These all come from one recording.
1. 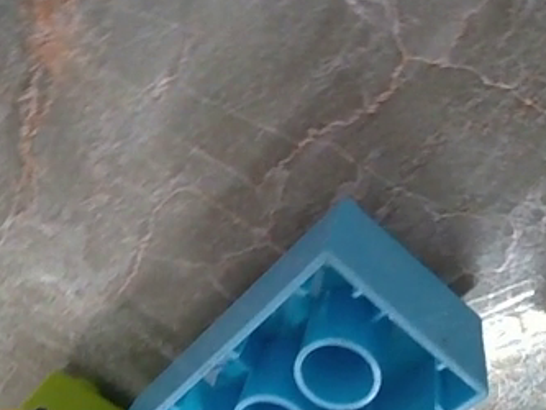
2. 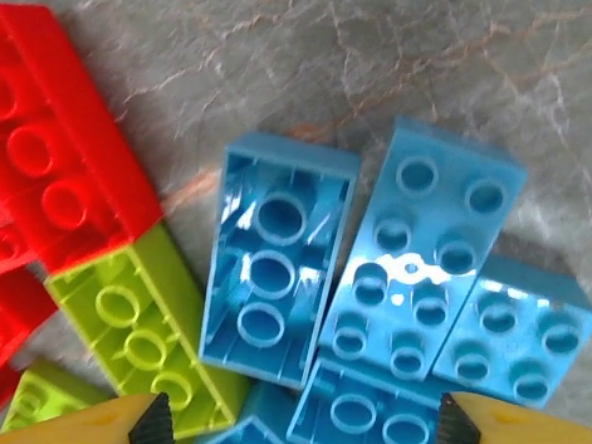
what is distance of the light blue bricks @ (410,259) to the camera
Approx. 11.9 centimeters
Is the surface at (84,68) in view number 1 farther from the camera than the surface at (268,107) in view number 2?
No
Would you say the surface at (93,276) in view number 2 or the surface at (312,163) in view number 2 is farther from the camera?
The surface at (93,276) in view number 2
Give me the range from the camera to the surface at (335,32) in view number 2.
Approx. 12.4 centimeters
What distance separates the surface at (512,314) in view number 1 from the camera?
Approx. 10.9 centimeters
